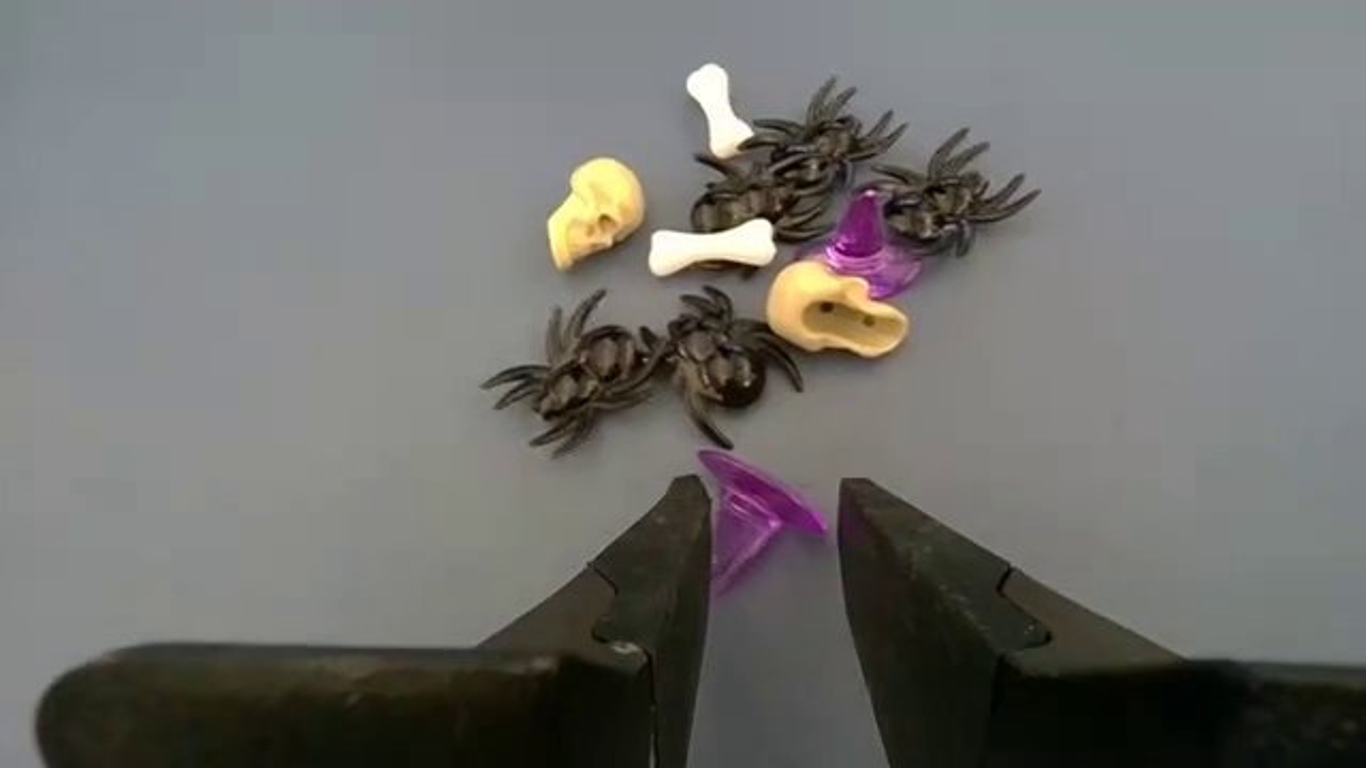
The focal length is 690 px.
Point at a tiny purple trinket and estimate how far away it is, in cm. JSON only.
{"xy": [861, 254], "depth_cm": 12.6}
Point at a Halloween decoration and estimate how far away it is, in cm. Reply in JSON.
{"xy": [600, 214], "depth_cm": 13.5}
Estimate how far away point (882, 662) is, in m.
0.083
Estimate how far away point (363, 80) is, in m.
0.175
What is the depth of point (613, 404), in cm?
12.5
